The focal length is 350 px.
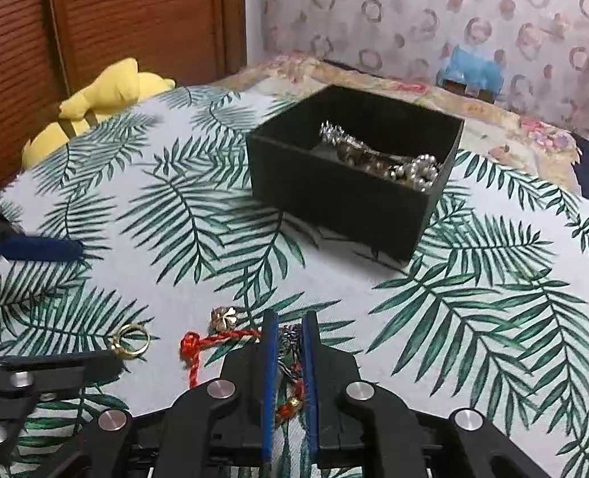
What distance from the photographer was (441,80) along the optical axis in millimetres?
1698

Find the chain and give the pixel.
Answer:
[290, 340]

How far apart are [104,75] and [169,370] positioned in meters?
0.723

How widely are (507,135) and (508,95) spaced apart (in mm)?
896

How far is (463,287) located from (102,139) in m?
0.401

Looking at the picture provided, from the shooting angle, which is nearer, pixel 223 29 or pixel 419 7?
pixel 223 29

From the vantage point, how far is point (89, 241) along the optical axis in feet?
0.772

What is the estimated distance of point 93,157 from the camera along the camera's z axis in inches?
13.10

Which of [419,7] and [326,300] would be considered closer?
[326,300]

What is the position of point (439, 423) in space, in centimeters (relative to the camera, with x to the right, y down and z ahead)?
(3.3, 4.2, 6.7)

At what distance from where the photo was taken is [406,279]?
209 millimetres

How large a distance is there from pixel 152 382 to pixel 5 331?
12.5 cm

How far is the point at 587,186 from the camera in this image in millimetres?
822

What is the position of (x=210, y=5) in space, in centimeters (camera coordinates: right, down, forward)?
(-32.7, -91.6, 112.3)

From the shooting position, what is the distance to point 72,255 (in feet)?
0.611

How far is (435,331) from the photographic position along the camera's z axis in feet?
0.594

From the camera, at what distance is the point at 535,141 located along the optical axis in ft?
3.318

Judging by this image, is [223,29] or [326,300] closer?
[326,300]
